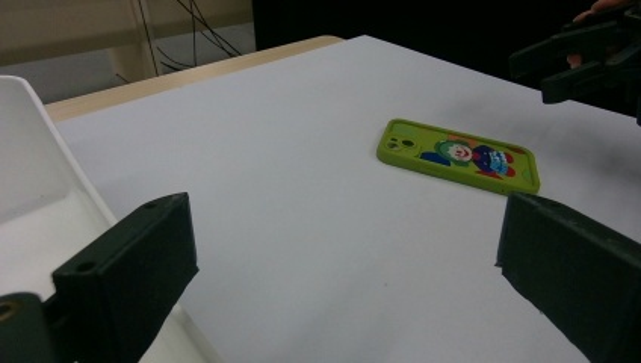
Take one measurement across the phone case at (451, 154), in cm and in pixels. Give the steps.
Real size: about 15.6 cm
Edge pixels: (381, 137), (537, 176)
Apparent size = sqrt((537 - 381)^2 + (176 - 137)^2) = 161 px
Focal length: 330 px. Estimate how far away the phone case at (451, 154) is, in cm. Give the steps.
Distance = focal length * real size / apparent size = 330 * 15.6 / 161 = 32.0 cm
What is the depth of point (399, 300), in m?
0.214
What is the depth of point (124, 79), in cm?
192.8
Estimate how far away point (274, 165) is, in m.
0.321
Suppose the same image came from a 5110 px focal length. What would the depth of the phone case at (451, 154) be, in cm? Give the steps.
Distance = focal length * real size / apparent size = 5110 * 15.6 / 161 = 495.1 cm
